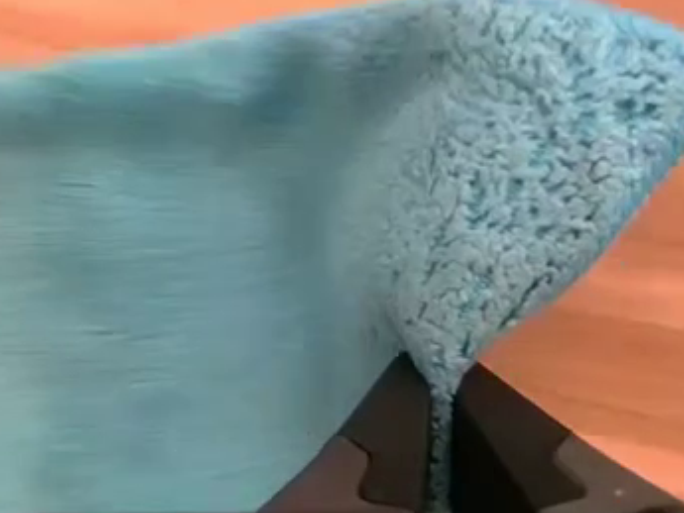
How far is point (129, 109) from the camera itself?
0.565 feet

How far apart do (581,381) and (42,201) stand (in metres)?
0.154

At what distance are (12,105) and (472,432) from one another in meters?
0.157

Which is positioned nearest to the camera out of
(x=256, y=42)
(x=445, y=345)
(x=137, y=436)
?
(x=445, y=345)

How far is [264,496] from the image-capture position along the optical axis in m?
0.175

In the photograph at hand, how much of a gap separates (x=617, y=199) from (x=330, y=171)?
0.074 m

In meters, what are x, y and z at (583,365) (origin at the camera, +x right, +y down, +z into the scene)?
(0.064, 0.029, 0.166)

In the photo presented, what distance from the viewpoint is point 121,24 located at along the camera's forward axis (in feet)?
0.591

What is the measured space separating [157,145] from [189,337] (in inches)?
2.06

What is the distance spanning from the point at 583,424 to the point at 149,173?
0.441 ft

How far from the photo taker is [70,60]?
17.8 centimetres

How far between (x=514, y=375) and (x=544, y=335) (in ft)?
0.043

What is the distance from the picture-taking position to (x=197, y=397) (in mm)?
178

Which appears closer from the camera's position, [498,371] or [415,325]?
[415,325]

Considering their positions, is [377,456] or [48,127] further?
[48,127]

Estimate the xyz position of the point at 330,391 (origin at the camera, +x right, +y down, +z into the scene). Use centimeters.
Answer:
(-0.3, 3.5, 16.7)

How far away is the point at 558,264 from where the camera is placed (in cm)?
9.9

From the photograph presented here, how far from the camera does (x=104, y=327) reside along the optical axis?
0.593ft

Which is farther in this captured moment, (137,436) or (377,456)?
(137,436)

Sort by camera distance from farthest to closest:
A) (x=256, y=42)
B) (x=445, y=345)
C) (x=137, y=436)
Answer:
(x=137, y=436) → (x=256, y=42) → (x=445, y=345)

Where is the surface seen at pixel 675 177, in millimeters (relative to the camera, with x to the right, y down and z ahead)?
(85, -20, 159)

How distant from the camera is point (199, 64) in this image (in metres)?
0.166

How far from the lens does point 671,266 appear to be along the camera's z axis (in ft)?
0.528
